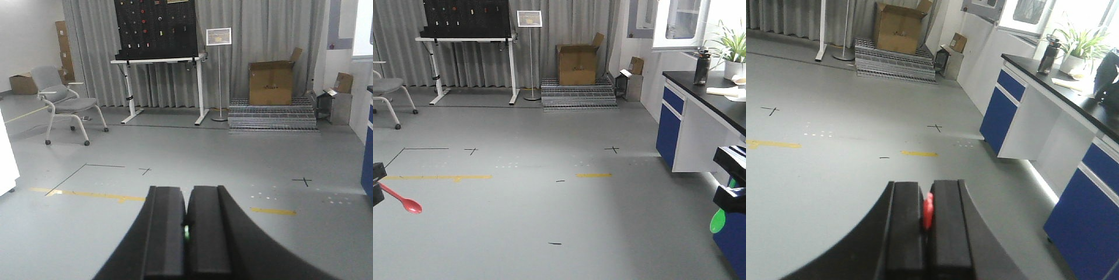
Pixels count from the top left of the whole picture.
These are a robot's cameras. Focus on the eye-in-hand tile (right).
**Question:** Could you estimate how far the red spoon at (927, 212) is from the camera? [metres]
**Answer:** 0.1 meters

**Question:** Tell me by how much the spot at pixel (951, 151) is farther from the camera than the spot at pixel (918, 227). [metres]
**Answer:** 2.1 meters

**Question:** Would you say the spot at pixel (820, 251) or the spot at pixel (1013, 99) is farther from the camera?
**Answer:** the spot at pixel (1013, 99)

